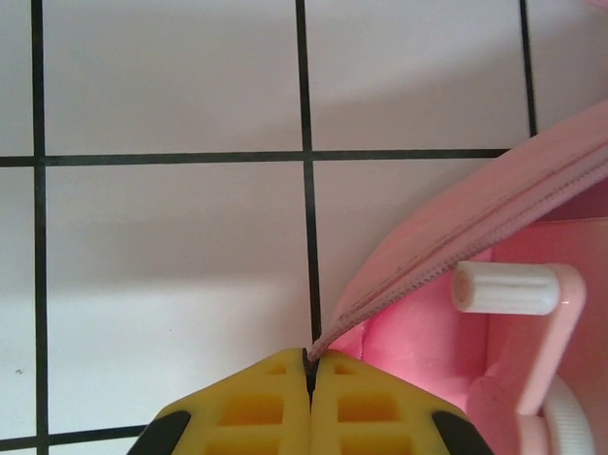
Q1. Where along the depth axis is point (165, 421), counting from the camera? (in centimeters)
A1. Roughly 6.0 centimeters.

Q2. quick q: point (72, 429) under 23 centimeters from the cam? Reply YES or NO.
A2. YES

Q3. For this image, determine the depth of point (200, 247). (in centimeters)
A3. About 14.4 centimeters from the camera.

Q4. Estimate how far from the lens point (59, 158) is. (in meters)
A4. Approximately 0.140 meters.

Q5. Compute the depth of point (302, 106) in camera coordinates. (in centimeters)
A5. 15.3 centimeters.

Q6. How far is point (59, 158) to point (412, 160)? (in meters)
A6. roughly 0.136 meters

